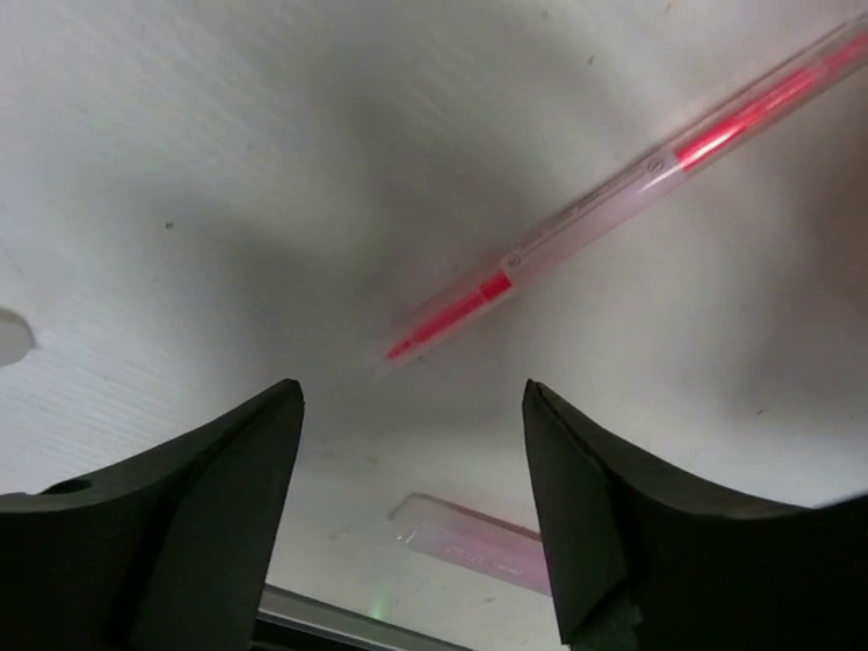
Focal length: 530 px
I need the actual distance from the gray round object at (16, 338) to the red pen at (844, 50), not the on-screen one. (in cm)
22.2
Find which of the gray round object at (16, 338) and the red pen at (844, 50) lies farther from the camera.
gray round object
